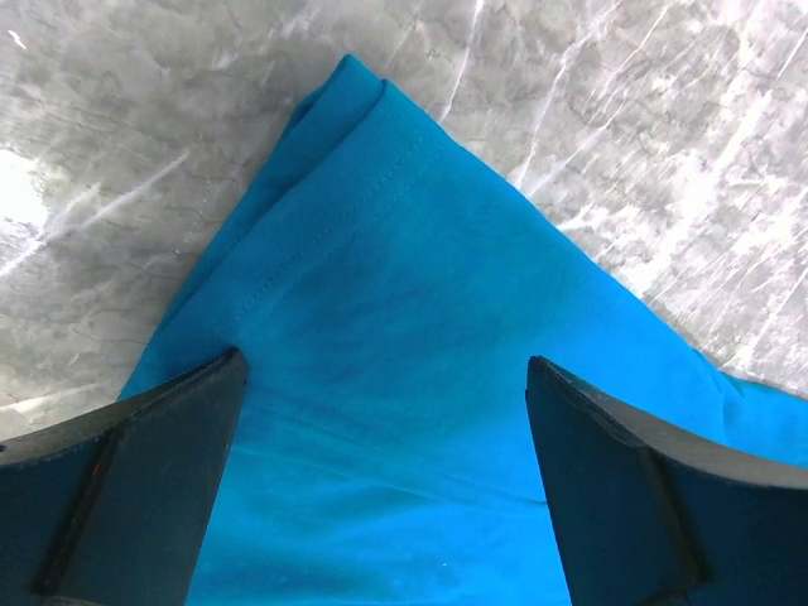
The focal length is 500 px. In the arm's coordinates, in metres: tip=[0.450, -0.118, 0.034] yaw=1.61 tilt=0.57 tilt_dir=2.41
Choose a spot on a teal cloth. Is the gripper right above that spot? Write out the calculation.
Teal cloth: pixel (385, 283)
Spot straight below the gripper: (364, 339)
Error right in the image ≈ 0.008 m
Error up in the image ≈ 0.020 m
Image right, in the arm's axes = (cos(yaw), sin(yaw)) = (cos(1.61), sin(1.61)) = (-0.039, 0.999)
Image up, in the arm's axes = (-sin(yaw), cos(yaw)) = (-0.999, -0.039)
Move = error right · image right + error up · image up = 0.008 · (-0.039, 0.999) + 0.020 · (-0.999, -0.039) = (-0.020, 0.007) m
New position = tip + move = (0.450, -0.118) + (-0.020, 0.007) = (0.430, -0.111) m
Length of the move = √((-0.020)² + 0.007²) = 0.021 m
Lined up (within 0.02 m)? 0.021 ≥ 0.02, so no
